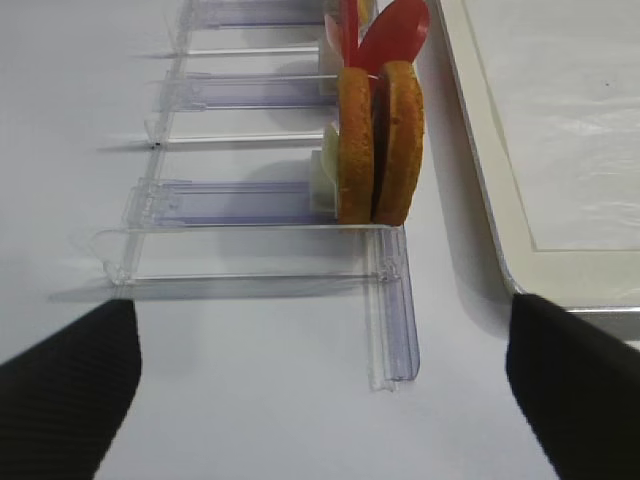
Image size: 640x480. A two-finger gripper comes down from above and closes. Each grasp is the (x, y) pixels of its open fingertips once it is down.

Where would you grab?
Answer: [[468, 226], [509, 224]]

